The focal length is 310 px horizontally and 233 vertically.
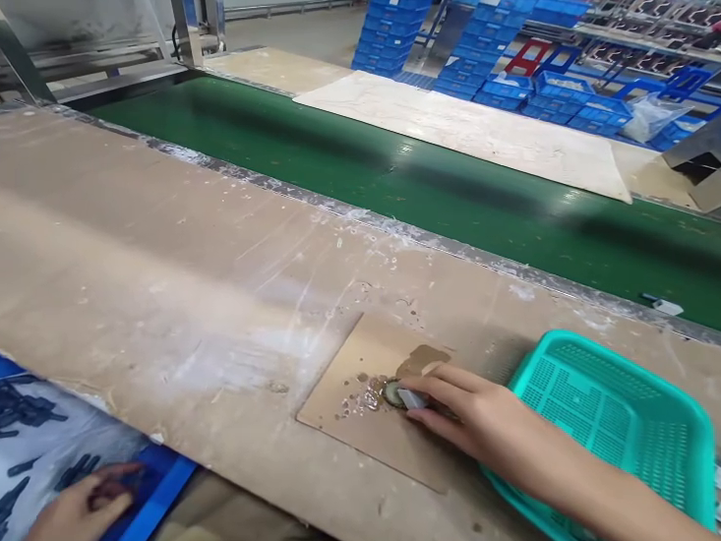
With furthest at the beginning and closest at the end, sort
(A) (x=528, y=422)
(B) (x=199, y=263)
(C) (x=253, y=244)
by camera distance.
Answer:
(C) (x=253, y=244), (B) (x=199, y=263), (A) (x=528, y=422)

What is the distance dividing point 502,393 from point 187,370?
27.4 cm

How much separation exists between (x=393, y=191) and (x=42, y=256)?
52.5 centimetres

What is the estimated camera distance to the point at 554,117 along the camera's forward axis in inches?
114.74

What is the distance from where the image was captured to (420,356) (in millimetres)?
372

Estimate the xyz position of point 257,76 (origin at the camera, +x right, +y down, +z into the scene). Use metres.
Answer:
(-0.281, -0.705, 0.752)

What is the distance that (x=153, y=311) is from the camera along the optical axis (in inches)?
12.62

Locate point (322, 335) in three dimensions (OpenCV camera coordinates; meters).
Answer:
(-0.046, 0.095, 0.358)

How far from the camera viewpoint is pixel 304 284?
39.1 centimetres

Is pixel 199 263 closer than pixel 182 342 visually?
No

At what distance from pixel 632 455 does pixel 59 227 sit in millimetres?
705

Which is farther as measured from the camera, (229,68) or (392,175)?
(229,68)

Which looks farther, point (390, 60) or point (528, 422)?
point (390, 60)

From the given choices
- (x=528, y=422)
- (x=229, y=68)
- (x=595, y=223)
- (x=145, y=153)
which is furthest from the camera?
(x=229, y=68)

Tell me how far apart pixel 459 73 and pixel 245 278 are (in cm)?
315.0

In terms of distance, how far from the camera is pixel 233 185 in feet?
1.52

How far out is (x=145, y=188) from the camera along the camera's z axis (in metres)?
0.41

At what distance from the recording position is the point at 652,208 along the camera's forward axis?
29.98 inches

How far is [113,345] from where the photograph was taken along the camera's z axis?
11.39 inches

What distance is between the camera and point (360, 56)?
7.753 ft

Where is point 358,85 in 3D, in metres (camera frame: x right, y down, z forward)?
(-0.007, -0.725, 0.860)

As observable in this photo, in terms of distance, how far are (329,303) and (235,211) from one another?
22.5cm

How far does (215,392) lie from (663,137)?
188.82 inches
